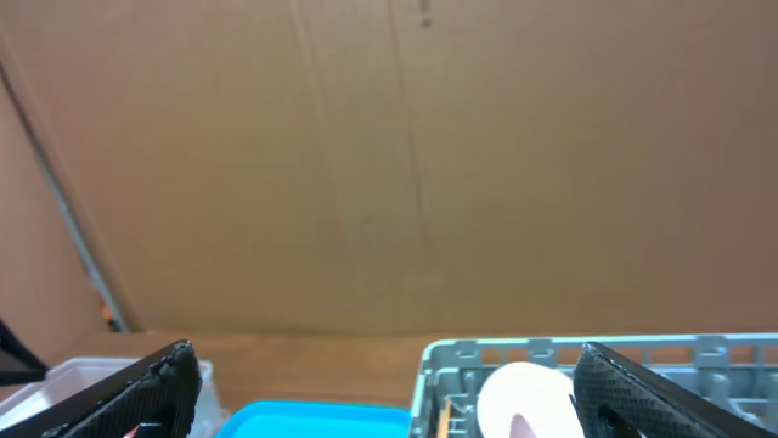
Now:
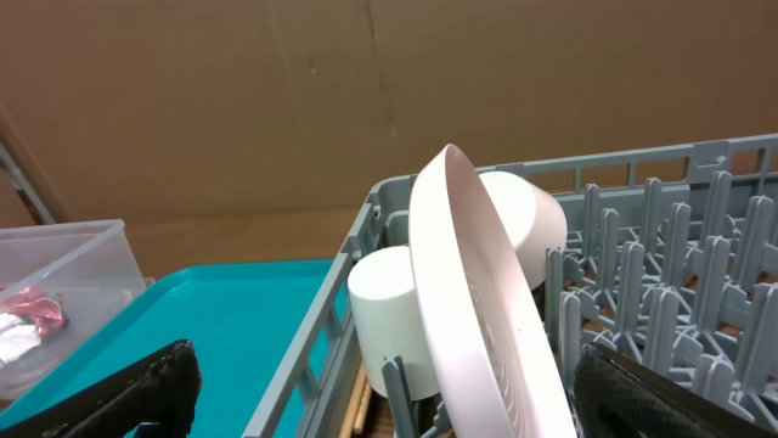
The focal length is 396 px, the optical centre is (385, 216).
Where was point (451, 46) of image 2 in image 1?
[487, 215]
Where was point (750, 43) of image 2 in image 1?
[741, 231]
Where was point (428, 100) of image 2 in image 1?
[466, 254]
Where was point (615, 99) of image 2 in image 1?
[629, 264]
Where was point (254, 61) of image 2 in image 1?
[319, 214]
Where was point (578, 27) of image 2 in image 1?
[594, 209]
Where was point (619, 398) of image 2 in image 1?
on the gripper
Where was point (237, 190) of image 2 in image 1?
[293, 312]
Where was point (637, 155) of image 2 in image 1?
[648, 343]
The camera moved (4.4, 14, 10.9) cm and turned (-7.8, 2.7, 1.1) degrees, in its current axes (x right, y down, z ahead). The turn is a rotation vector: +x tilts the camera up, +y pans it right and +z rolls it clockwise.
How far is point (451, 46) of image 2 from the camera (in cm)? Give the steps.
Match in image 1: (487, 215)
Lens distortion: small
Corrected for the turn = (487, 215) rotated by (7.8, -2.7, -1.1) degrees = (468, 159)
Parallax in y = 159 - 46 = 113 px
Pixels from centre = 159 - 216 = -57 px
Depth = (focal length * move down - pixels from centre * move ahead) / parallax = (396 * 14 - (-57) * 10.9) / 113 = (5544 - (-621.3)) / 113 = 6165.3 / 113 = 54.6 cm
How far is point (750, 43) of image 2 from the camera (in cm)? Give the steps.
Match in image 1: (741, 231)
Lens distortion: small
Corrected for the turn = (741, 231) rotated by (7.8, -2.7, -1.1) degrees = (710, 171)
Parallax in y = 171 - 43 = 128 px
Pixels from centre = 171 - 216 = -45 px
Depth = (focal length * move down - pixels from centre * move ahead) / parallax = (396 * 14 - (-45) * 10.9) / 128 = (5544 - (-490.5)) / 128 = 6034.5 / 128 = 47.1 cm
